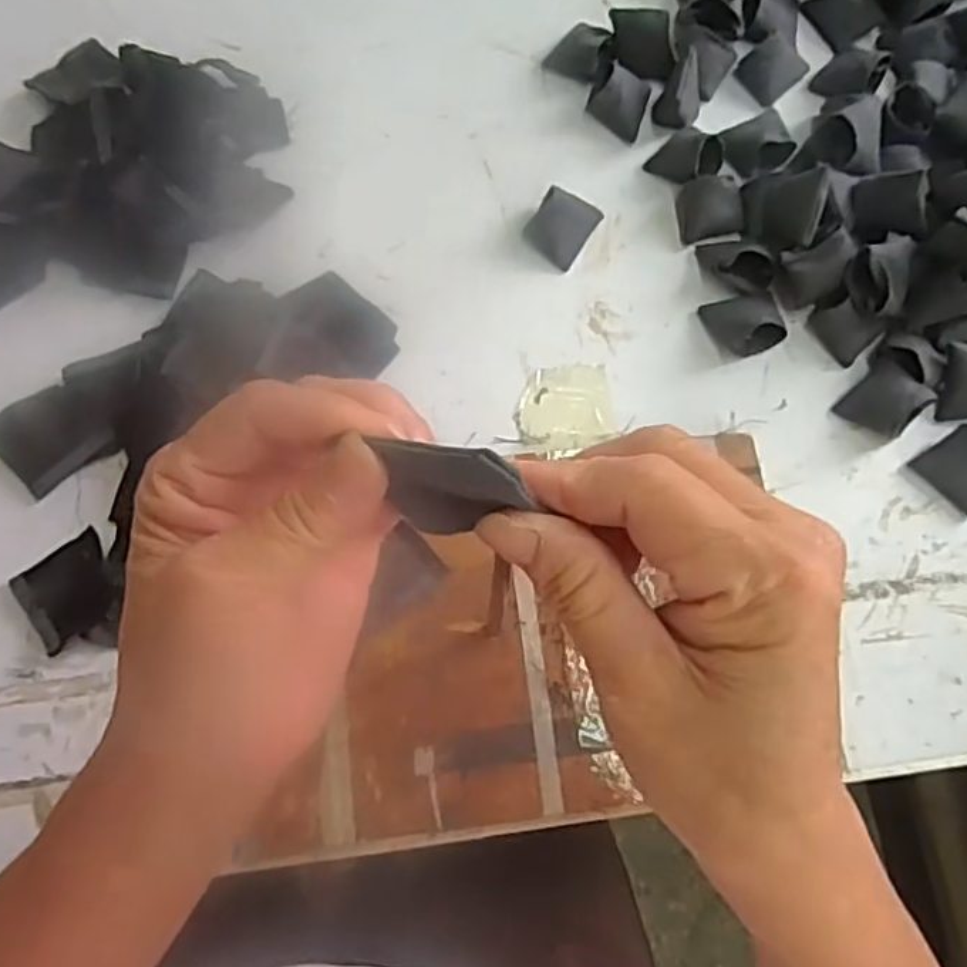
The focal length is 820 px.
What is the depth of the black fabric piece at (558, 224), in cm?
48.4
